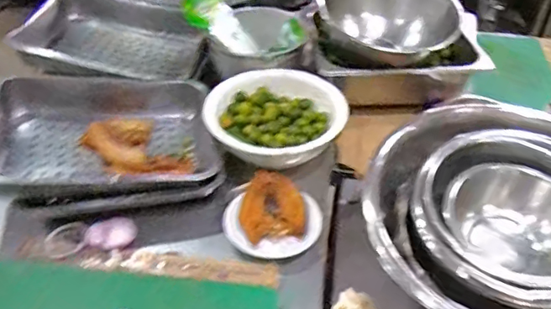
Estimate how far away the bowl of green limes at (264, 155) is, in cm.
89.7
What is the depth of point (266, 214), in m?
0.740
